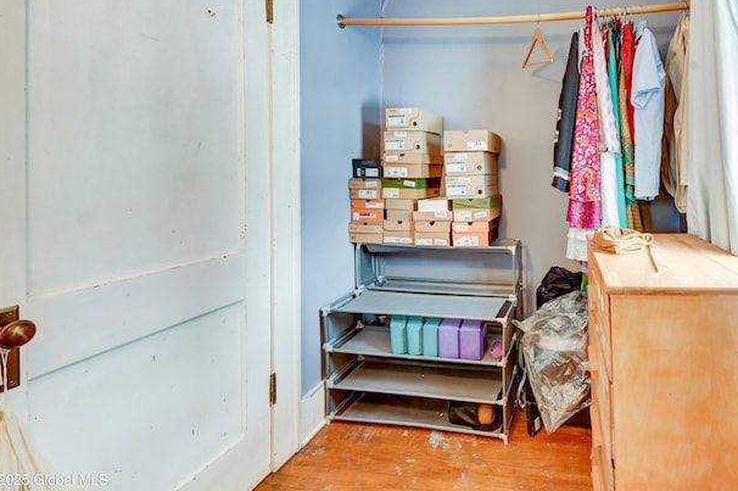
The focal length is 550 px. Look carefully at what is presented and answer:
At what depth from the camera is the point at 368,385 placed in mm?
2528

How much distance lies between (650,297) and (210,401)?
1.28m

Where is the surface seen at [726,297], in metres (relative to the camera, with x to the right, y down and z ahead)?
(0.68, 0.10, 1.02)

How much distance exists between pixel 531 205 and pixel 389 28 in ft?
4.16

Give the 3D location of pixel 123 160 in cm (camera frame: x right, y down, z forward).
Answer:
(-60, -21, 133)

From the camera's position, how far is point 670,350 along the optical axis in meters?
1.05

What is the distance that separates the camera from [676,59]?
2326mm

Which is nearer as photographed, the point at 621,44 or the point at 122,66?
the point at 122,66

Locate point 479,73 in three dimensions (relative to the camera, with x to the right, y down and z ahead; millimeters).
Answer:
(594, -926, 2930)

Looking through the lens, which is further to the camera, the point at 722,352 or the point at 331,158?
the point at 331,158

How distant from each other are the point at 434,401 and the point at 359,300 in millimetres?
622

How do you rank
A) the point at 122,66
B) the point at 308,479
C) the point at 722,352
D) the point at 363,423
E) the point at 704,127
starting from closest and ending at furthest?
the point at 722,352 < the point at 122,66 < the point at 704,127 < the point at 308,479 < the point at 363,423

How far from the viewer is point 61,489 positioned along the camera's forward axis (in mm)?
1115

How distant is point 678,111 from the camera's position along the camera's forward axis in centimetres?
226

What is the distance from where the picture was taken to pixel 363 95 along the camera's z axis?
9.48 ft

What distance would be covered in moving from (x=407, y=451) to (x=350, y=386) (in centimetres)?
41

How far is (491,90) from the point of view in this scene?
2.92 meters

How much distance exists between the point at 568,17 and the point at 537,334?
1403mm

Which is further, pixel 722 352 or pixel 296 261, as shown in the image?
pixel 296 261

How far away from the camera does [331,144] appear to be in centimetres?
253

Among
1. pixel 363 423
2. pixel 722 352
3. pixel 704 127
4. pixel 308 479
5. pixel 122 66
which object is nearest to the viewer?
pixel 722 352

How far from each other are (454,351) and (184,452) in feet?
4.02

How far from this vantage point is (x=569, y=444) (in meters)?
2.27
